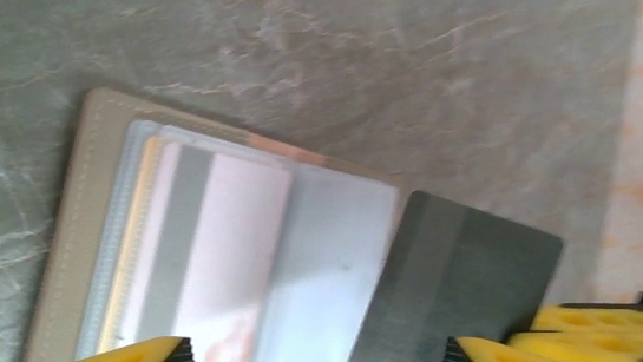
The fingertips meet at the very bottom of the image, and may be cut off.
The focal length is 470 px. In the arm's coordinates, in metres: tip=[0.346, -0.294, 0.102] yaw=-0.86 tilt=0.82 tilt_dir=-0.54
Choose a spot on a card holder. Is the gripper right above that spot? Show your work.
Card holder: pixel (70, 245)
Where the gripper would land: (137, 256)
Offset right in the picture ≈ -0.018 m
Offset up in the picture ≈ 0.008 m
Picture right, in the arm's axes = (cos(yaw), sin(yaw)) = (cos(-0.86), sin(-0.86)) = (0.652, -0.758)
Picture up, in the arm's axes = (-sin(yaw), cos(yaw)) = (0.758, 0.652)
Move = offset right * picture right + offset up * picture up = -0.018 * (0.652, -0.758) + 0.008 * (0.758, 0.652) = (-0.006, 0.019) m
Goal = tip + move = (0.346, -0.294) + (-0.006, 0.019) = (0.340, -0.275) m
Length of the move = sqrt((-0.006)^2 + 0.019^2) = 0.01992 m
Lined up (within 0.02 m)? 0.01992 < 0.02, so yes
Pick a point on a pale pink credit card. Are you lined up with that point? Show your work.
Pale pink credit card: pixel (235, 256)
Where the gripper would land: (137, 256)
Offset right in the picture ≈ 0.035 m
Offset up in the picture ≈ -0.008 m
Picture right, in the arm's axes = (cos(yaw), sin(yaw)) = (cos(-0.86), sin(-0.86)) = (0.652, -0.758)
Picture up, in the arm's axes = (-sin(yaw), cos(yaw)) = (0.758, 0.652)
Move = offset right * picture right + offset up * picture up = 0.035 * (0.652, -0.758) + (-0.008) * (0.758, 0.652) = (0.017, -0.032) m
Goal = tip + move = (0.346, -0.294) + (0.017, -0.032) = (0.363, -0.326) m
Length of the move = sqrt(0.017^2 + (-0.032)^2) = 0.036 m
Lined up (within 0.02 m)? 0.036 >= 0.02, so no
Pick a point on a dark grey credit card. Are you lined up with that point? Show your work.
Dark grey credit card: pixel (464, 304)
Where the gripper would land: (137, 256)
Offset right in the picture ≈ 0.066 m
Offset up in the picture ≈ -0.013 m
Picture right, in the arm's axes = (cos(yaw), sin(yaw)) = (cos(-0.86), sin(-0.86)) = (0.652, -0.758)
Picture up, in the arm's axes = (-sin(yaw), cos(yaw)) = (0.758, 0.652)
Move = offset right * picture right + offset up * picture up = 0.066 * (0.652, -0.758) + (-0.013) * (0.758, 0.652) = (0.033, -0.059) m
Goal = tip + move = (0.346, -0.294) + (0.033, -0.059) = (0.379, -0.353) m
Length of the move = sqrt(0.033^2 + (-0.059)^2) = 0.068 m
Lined up (within 0.02 m)? 0.068 >= 0.02, so no
